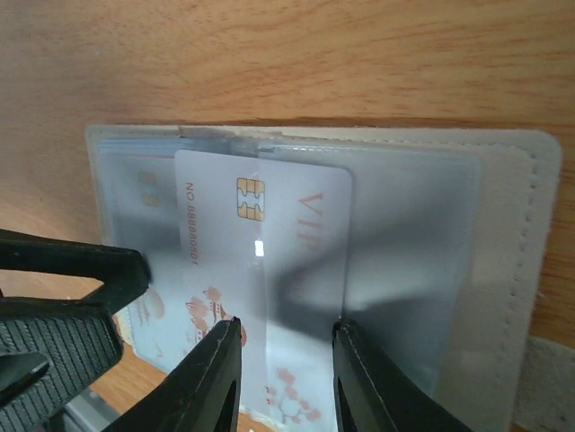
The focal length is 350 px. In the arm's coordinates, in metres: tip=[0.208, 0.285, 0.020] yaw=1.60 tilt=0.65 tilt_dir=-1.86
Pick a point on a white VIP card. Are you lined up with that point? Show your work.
White VIP card: at (260, 220)
Spot straight below the gripper: (300, 327)
Error right in the image ≈ -0.013 m
Error up in the image ≈ 0.029 m
Image right, in the arm's axes = (cos(yaw), sin(yaw)) = (cos(1.60), sin(1.60)) = (-0.029, 1.000)
Image up, in the arm's axes = (-sin(yaw), cos(yaw)) = (-1.000, -0.029)
Move = error right × image right + error up × image up = -0.013 × (-0.029, 1.000) + 0.029 × (-1.000, -0.029) = (-0.029, -0.014) m
New position = tip + move = (0.208, 0.285) + (-0.029, -0.014) = (0.179, 0.271) m
Distance to move = √((-0.029)² + (-0.014)²) = 0.032 m
Lined up (within 0.02 m)? 0.032 ≥ 0.02, so no
